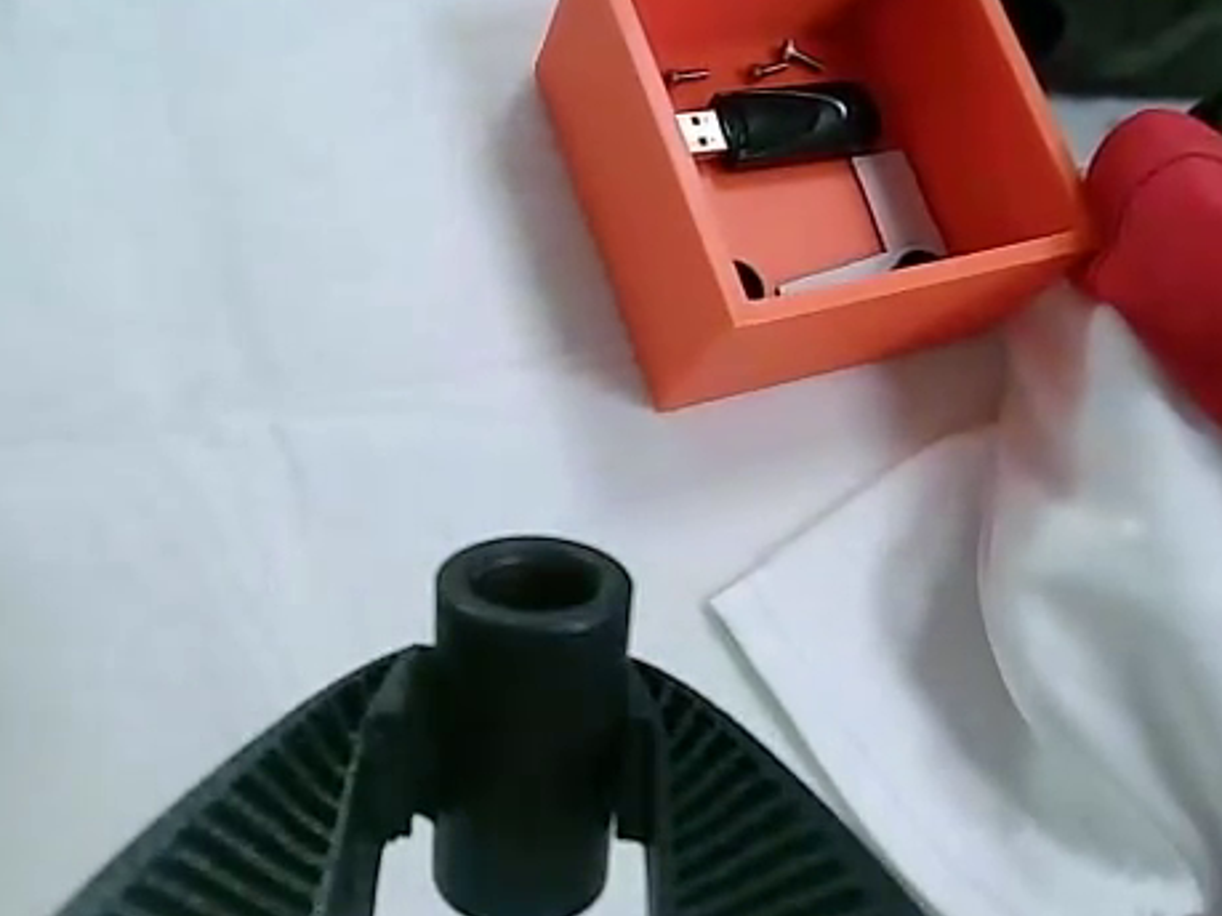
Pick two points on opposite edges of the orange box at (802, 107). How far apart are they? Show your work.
True span ≈ 11.0 cm
Edge pixels: (576, 190), (1012, 32)
Span in pixels = √((1012 - 576)² + (190 - 32)²) = 464 px
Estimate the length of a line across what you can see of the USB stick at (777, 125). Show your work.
True span ≈ 1.9 cm
Edge pixels: (774, 89), (781, 163)
Span in pixels = √((781 - 774)² + (163 - 89)²) = 74 px
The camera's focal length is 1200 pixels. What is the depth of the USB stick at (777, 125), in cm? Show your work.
Distance from the camera = focal length · true span / span in pixels = 1200 · 1.9 / 74 = 30.8 cm
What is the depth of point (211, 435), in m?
0.267
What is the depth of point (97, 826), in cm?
23.8
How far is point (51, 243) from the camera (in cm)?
27.1
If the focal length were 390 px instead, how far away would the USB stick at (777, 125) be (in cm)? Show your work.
Distance from the camera = focal length · true span / span in pixels = 390 · 1.9 / 74 = 10.0 cm
